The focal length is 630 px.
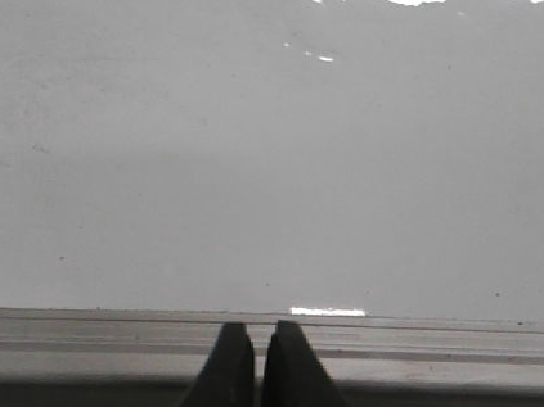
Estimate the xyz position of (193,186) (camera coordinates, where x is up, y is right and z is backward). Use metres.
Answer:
(0.005, -0.022, -0.180)

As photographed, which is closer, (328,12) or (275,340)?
(275,340)

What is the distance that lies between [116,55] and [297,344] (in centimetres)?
11.7

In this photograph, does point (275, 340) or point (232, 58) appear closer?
point (275, 340)

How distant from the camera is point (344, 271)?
17.8 centimetres

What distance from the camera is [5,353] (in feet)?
0.532

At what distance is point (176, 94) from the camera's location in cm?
18.3

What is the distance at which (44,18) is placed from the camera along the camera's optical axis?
18.5 centimetres

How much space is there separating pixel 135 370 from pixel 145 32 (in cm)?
9.6

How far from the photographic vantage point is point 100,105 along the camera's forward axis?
0.183m

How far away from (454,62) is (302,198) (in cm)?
6.2

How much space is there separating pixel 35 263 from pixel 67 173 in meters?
0.027

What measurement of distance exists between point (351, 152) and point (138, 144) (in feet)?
0.202

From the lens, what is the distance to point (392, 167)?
183 millimetres

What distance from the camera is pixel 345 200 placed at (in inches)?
7.12

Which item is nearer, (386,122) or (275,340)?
(275,340)

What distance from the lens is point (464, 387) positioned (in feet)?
0.527

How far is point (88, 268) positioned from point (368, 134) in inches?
3.49

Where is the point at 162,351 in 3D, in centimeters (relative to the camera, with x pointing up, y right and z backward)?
(-3.8, -2.8, -16.5)

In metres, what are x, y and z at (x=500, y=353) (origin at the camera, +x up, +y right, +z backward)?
(-0.039, 0.060, -0.169)

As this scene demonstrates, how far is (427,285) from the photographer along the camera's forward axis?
0.586 ft
